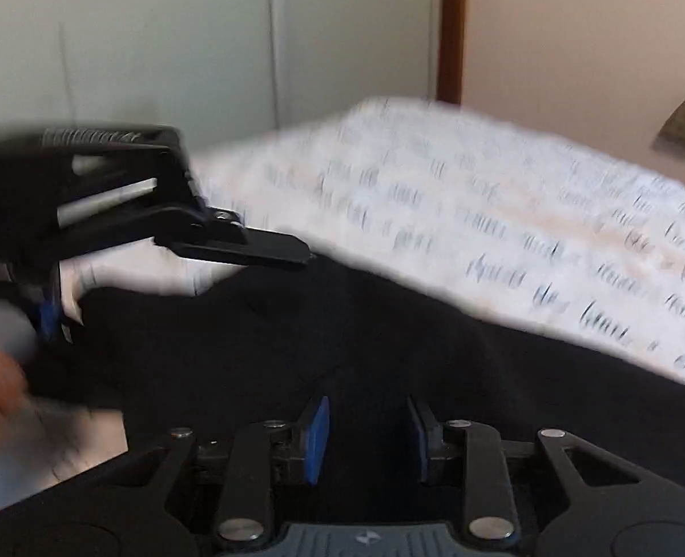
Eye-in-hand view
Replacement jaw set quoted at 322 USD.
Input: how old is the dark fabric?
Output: Can't tell from a photo.
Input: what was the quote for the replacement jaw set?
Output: The replacement jaw set was quoted at 322 USD.
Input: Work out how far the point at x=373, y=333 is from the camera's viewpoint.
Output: That's 19.1 cm.
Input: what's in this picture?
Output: A black gripper with its jaws over dark fabric lying on a white cloth with script-like print, with another black gripper-like device reaching in from the left.
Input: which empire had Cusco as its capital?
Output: Cusco was the capital of the Inca Empire.
